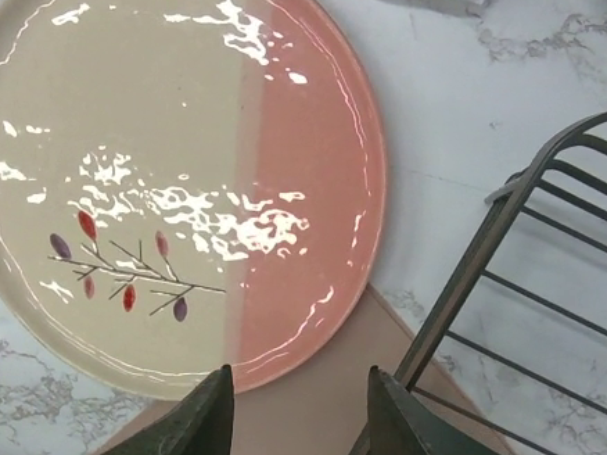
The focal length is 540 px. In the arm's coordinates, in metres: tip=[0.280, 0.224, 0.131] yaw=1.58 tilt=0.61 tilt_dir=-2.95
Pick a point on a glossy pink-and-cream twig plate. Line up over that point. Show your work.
Glossy pink-and-cream twig plate: at (172, 169)
Spot straight below the gripper: (331, 292)
Error right in the image ≈ -0.076 m
Error up in the image ≈ 0.056 m
Image right, in the arm's axes = (cos(yaw), sin(yaw)) = (cos(1.58), sin(1.58)) = (-0.009, 1.000)
Image up, in the arm's axes = (-sin(yaw), cos(yaw)) = (-1.000, -0.009)
Move = error right × image right + error up × image up = -0.076 × (-0.009, 1.000) + 0.056 × (-1.000, -0.009) = (-0.055, -0.077) m
Target = tip + move = (0.280, 0.224) + (-0.055, -0.077) = (0.225, 0.147) m
Length of the move = √((-0.055)² + (-0.077)²) = 0.095 m
Lined up before the move (within 0.02 m)? 0.095 ≥ 0.02, so no
